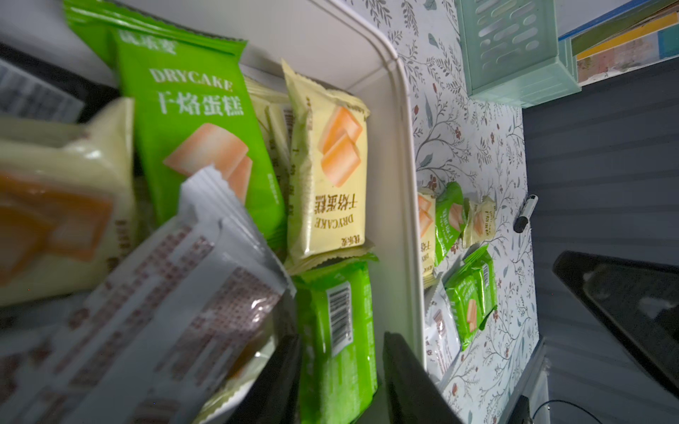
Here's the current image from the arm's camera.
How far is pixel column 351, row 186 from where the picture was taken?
11.6 cm.
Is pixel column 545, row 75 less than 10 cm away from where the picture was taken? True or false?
False.
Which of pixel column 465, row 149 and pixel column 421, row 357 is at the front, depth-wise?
Pixel column 421, row 357.
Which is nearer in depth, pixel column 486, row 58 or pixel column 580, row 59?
Pixel column 486, row 58.
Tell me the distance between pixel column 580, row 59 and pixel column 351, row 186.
57.1 cm.
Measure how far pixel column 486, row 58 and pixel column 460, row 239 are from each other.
21.1 cm.
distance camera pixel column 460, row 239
28.0 cm.
